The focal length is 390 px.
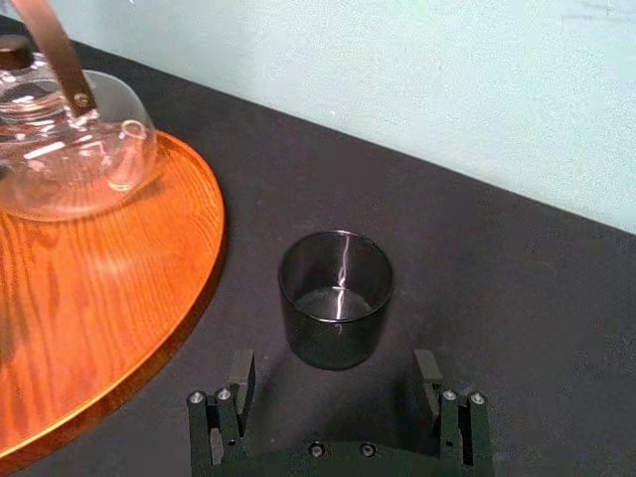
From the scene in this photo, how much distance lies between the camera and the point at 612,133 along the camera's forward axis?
291mm

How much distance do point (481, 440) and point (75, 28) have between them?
711 millimetres

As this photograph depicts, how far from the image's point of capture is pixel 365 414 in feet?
0.725

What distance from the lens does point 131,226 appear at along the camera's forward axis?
1.041 ft

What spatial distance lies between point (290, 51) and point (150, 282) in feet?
0.871

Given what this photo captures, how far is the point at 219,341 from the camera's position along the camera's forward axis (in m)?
0.252

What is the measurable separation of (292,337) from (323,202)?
5.59 inches

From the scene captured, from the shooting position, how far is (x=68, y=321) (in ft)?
0.843

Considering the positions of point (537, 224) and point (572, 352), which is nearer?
point (572, 352)

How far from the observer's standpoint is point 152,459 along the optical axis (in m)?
0.205

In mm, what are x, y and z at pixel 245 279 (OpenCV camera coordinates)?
(-54, 26, 284)

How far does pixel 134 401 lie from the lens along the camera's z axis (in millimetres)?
225

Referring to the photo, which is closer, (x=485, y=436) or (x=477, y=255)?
(x=485, y=436)

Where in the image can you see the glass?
[335, 311]

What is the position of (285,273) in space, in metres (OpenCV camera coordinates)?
(-0.020, 0.017, 0.231)

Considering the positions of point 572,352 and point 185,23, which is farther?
point 185,23

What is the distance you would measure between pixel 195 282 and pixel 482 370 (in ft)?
0.651

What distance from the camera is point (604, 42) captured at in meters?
0.261
